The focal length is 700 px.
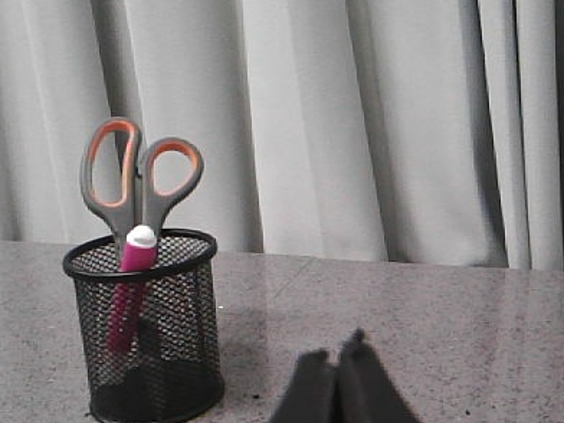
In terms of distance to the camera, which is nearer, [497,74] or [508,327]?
[508,327]

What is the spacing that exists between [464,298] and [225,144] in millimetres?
298

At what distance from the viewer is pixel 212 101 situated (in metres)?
0.723

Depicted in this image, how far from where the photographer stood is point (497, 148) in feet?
2.092

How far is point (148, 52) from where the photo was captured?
2.317ft

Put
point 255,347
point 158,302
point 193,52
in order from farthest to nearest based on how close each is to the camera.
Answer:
point 193,52 → point 255,347 → point 158,302

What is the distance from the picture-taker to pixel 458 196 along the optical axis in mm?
680

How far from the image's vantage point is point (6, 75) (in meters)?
0.826

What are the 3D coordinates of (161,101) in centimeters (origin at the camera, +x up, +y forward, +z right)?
(11.1, 72.2, -12.0)

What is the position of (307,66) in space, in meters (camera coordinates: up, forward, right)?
(0.134, 0.651, 0.023)

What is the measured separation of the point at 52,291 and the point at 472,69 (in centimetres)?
43.3

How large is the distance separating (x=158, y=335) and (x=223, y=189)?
1.096 feet

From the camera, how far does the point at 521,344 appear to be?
48.9cm

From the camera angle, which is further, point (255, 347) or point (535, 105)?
point (535, 105)

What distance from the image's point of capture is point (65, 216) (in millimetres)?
804

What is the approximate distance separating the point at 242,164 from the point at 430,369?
0.349 m

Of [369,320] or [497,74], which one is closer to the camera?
[369,320]

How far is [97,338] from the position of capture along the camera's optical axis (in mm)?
429

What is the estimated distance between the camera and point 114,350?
428 mm

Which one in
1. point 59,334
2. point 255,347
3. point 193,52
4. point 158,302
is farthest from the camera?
point 193,52

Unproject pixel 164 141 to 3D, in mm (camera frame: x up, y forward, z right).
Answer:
(49, 498, -81)

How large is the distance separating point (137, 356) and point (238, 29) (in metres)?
0.393

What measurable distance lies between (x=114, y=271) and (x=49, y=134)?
368mm
